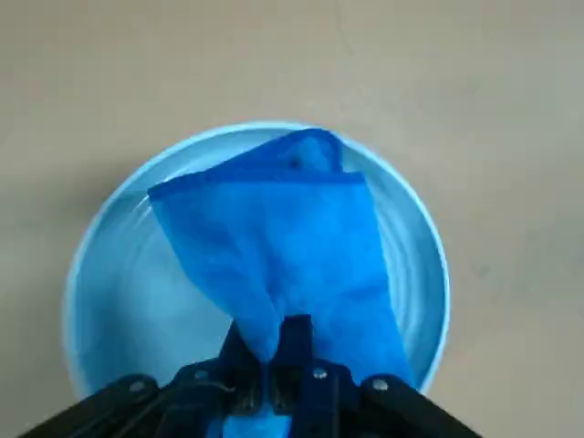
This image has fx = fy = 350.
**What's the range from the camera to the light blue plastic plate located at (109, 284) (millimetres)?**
176

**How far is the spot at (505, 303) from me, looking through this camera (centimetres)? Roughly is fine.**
23

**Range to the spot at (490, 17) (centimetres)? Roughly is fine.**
21

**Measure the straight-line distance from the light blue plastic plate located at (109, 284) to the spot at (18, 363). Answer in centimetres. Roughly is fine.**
7

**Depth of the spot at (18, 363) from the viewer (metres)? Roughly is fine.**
0.18

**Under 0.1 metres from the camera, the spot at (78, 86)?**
No

